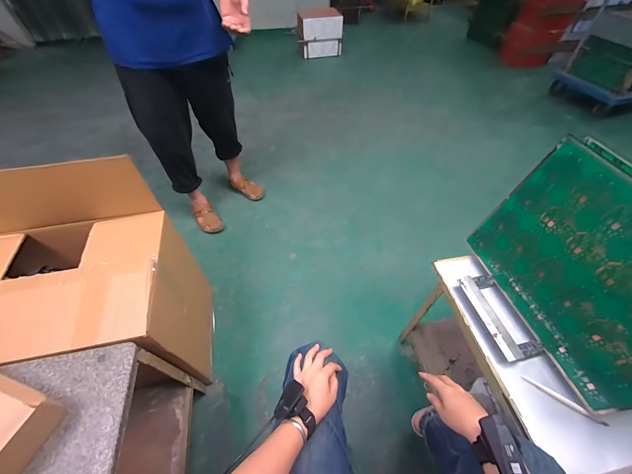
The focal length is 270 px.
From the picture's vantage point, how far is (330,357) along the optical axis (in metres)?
0.60

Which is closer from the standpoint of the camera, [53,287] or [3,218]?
[53,287]

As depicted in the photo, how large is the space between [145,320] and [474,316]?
0.76 m

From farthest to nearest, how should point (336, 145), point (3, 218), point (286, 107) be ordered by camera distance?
point (286, 107)
point (336, 145)
point (3, 218)

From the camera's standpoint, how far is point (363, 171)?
1.75 metres

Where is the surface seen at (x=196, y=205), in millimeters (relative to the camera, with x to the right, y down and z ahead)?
(-629, -164, 1416)

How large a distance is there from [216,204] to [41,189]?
2.749ft

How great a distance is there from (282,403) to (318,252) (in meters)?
0.90

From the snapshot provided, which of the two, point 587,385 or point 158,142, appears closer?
point 587,385

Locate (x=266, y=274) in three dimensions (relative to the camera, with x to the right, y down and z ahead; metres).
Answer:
(-0.236, 0.176, 1.264)

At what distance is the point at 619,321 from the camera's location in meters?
0.45

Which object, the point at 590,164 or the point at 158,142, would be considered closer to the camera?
the point at 590,164

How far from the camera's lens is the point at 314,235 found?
1.40m

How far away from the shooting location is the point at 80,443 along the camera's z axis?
47.7cm

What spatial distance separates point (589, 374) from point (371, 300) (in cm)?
76.6

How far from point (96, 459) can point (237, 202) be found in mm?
1239

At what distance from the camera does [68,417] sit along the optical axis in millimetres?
500

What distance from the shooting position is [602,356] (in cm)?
48.3

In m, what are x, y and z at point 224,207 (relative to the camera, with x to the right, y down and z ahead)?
(-0.527, -0.171, 1.537)

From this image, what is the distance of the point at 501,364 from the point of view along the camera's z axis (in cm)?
57.8

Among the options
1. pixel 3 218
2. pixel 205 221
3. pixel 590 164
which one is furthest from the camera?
pixel 205 221

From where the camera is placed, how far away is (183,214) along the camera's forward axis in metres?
1.49

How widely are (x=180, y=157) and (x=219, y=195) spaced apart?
451mm
